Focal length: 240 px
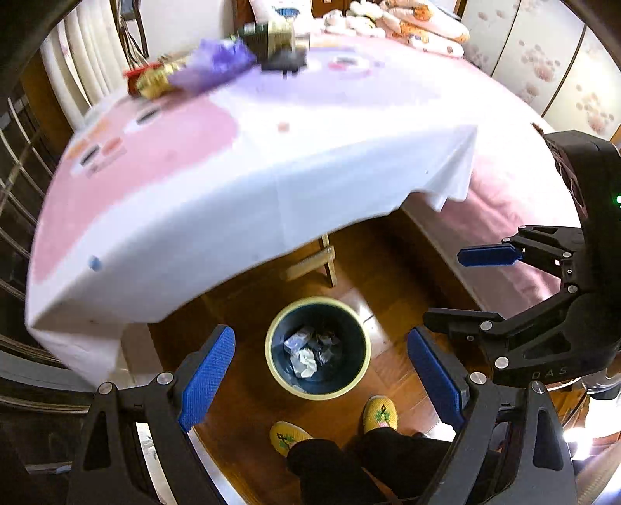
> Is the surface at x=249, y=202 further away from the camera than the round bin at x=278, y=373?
nope
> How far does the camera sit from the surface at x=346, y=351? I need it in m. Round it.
0.67 m
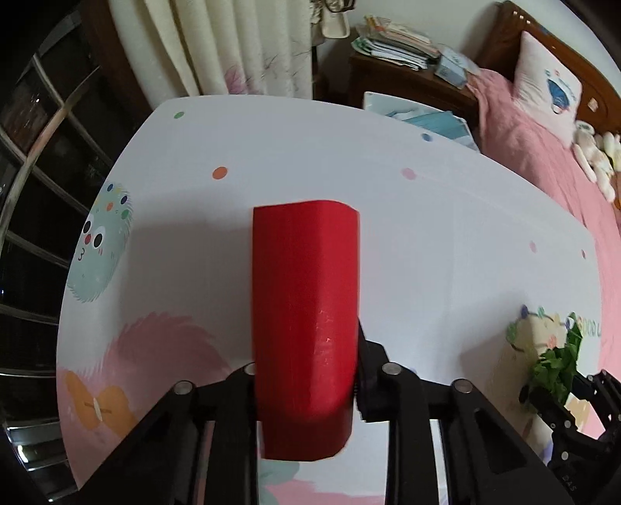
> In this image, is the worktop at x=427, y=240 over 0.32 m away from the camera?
nope
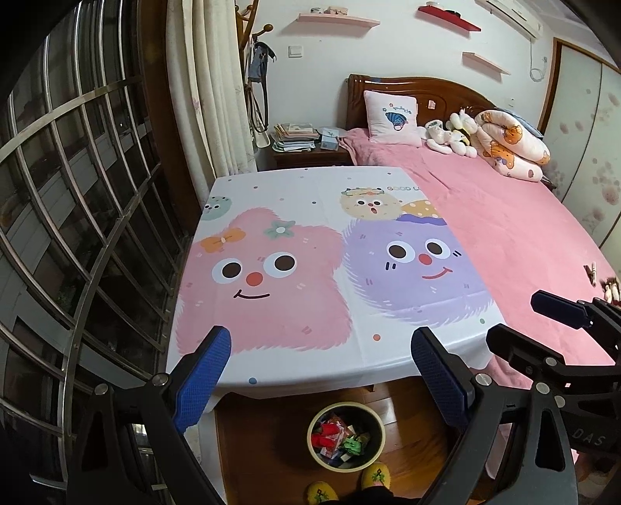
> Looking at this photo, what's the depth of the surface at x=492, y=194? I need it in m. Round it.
1.10 m
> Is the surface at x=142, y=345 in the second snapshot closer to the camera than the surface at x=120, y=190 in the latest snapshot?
yep
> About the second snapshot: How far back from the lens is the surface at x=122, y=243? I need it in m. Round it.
0.17 m
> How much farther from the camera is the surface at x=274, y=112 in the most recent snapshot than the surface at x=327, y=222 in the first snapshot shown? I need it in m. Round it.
1.17 m
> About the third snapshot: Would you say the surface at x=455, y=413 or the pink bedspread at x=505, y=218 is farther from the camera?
the pink bedspread at x=505, y=218
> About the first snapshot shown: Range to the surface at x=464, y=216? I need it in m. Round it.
0.47 m
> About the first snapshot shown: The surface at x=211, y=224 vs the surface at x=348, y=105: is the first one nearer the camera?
yep
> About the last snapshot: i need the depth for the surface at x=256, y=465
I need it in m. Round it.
0.67 m
